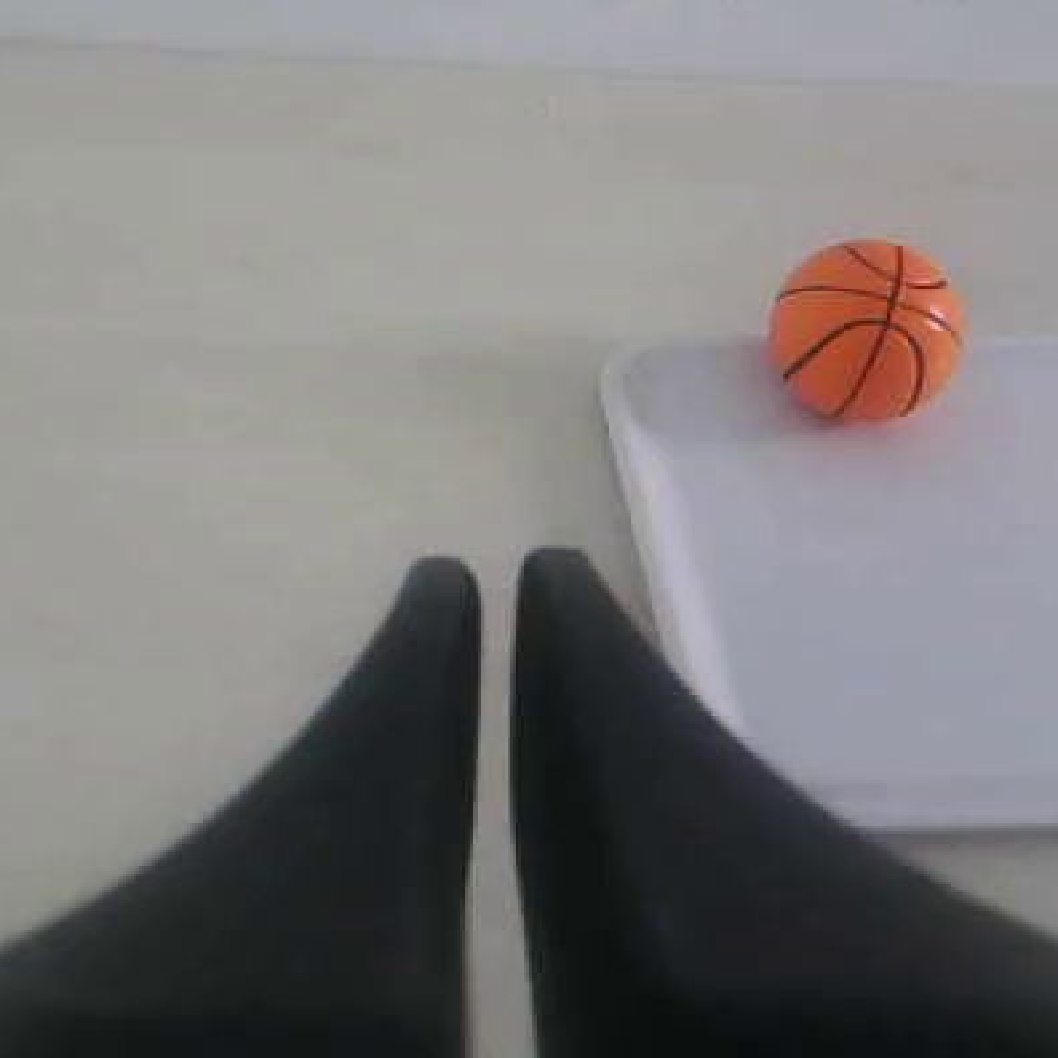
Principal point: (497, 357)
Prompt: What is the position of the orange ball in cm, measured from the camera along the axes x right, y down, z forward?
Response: [11.5, -0.9, 40.9]

